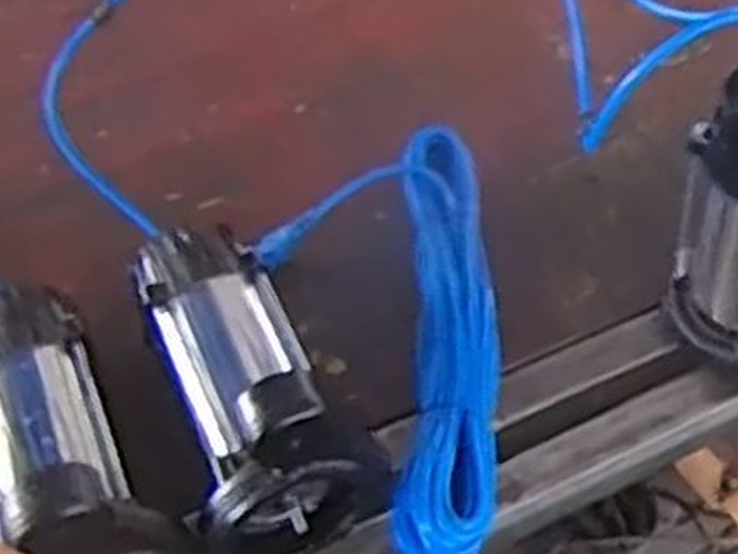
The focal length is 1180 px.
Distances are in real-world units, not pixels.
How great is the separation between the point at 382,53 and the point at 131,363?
346 millimetres

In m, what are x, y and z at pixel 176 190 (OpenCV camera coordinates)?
(-0.158, -0.072, 0.995)

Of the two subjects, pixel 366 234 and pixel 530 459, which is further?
pixel 366 234

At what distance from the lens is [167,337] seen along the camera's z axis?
83.7 cm

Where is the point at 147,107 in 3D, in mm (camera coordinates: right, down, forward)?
(-194, -150, 1053)

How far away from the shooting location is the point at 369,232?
972 millimetres

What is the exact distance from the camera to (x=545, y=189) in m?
0.987

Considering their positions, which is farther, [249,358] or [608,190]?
[608,190]

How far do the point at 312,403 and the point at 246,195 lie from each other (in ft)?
1.093

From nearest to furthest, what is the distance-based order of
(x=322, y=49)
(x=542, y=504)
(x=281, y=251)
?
(x=542, y=504)
(x=281, y=251)
(x=322, y=49)

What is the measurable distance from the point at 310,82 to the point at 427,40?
115 mm

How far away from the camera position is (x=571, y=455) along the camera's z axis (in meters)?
0.831

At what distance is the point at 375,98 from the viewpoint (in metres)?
1.036

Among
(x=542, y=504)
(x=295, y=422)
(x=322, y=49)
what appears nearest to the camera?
(x=295, y=422)

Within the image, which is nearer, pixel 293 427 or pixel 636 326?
pixel 293 427

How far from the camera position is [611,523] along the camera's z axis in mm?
1396

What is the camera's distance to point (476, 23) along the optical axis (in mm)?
1082

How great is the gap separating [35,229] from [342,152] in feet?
0.835

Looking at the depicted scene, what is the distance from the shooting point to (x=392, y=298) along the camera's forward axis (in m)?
0.980

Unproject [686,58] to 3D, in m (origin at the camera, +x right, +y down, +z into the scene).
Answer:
(0.288, -0.198, 1.042)

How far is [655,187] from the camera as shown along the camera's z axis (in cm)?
96.5

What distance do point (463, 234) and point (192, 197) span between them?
0.770 feet

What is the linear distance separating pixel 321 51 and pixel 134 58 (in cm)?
17.5
